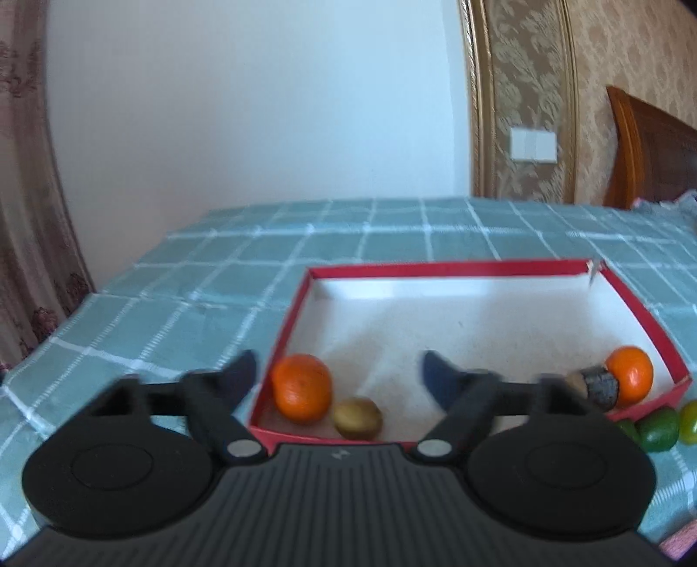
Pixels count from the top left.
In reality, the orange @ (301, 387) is 36 mm wide.
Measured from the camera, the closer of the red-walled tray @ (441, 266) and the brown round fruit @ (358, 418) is the brown round fruit.
